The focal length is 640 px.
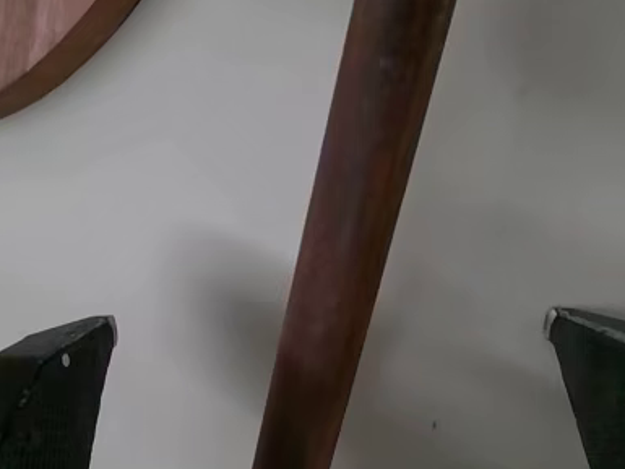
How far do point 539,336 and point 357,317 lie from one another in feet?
0.126

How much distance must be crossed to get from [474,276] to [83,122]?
82 millimetres

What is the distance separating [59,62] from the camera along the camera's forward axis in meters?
0.123

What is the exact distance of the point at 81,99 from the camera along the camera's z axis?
129 millimetres

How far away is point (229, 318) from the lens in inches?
4.75

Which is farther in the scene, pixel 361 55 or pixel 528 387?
pixel 528 387

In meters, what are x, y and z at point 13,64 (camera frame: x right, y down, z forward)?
(-0.057, -0.032, 0.120)

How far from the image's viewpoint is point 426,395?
0.113 m

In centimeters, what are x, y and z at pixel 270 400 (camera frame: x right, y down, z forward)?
(-0.6, 2.5, 9.4)

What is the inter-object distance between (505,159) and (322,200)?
0.123 feet

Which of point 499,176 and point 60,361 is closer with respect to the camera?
point 60,361

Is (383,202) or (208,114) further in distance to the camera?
(208,114)

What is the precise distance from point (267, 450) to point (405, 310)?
0.035m

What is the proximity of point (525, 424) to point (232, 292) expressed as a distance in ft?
0.185

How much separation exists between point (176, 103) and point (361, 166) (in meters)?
0.056

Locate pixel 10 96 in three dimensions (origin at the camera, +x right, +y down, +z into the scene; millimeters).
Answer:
(-60, -28, 125)

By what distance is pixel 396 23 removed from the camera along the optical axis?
7.5 centimetres

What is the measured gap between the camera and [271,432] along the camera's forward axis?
3.71 inches

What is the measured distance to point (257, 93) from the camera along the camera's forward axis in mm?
118

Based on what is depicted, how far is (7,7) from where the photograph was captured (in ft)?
0.391

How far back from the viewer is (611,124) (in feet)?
0.335
